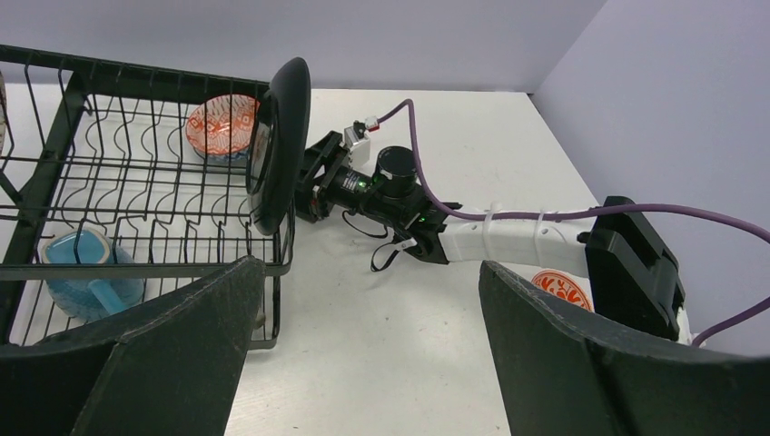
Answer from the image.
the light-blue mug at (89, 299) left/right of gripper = left
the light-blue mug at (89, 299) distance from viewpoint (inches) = 16.0
